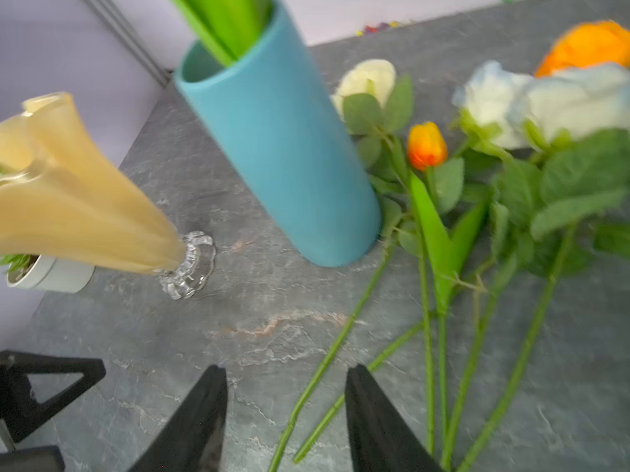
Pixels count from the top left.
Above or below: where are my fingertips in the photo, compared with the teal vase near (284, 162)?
below
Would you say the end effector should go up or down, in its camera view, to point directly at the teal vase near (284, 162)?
up
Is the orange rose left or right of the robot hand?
right
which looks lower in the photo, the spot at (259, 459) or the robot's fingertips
the spot at (259, 459)
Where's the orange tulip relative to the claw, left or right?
right
